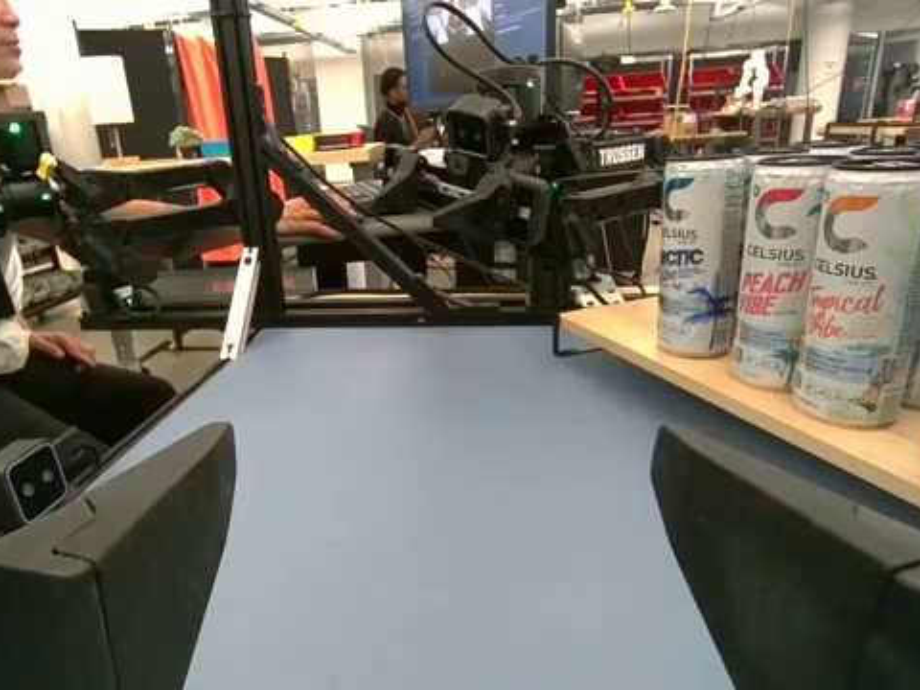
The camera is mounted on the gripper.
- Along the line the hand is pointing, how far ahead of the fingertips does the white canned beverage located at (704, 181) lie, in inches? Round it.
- 15 in
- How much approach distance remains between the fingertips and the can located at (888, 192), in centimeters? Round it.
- 24 cm
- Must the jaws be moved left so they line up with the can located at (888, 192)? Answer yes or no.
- No
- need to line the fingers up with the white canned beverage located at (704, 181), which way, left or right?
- Right
